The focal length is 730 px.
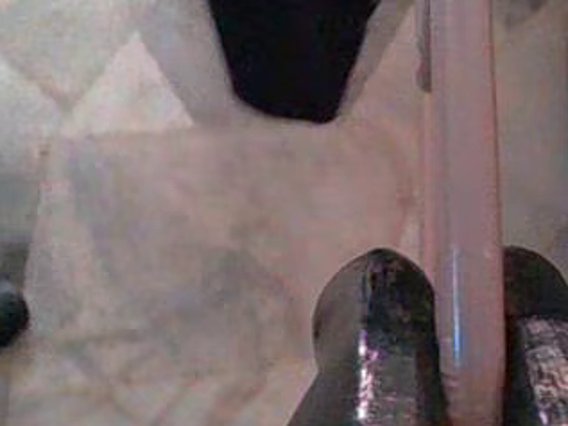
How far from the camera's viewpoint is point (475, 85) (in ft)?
0.257

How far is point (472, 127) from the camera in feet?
0.252

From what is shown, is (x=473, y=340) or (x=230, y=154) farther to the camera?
(x=230, y=154)

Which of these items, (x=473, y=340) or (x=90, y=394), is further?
(x=90, y=394)

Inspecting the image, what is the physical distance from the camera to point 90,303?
0.792m

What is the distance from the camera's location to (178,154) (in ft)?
2.835

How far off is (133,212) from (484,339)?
31.01 inches

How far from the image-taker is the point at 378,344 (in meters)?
0.067

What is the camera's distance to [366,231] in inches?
32.94

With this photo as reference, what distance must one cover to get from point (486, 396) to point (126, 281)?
2.496 ft

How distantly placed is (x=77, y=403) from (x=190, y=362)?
4.50 inches

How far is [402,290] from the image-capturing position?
0.075 metres

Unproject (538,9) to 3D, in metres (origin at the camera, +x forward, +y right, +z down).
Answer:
(0.964, 0.349, -0.280)

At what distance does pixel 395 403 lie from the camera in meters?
0.062

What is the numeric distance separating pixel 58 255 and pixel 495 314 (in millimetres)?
787

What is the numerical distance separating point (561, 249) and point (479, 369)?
2.718ft

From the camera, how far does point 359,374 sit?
6.5 centimetres

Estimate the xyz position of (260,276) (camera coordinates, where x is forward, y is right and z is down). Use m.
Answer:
(0.810, -0.024, 0.071)

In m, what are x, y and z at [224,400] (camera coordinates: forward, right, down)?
(0.757, -0.059, 0.194)

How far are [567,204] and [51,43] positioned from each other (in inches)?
25.65

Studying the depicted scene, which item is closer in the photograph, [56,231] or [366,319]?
[366,319]
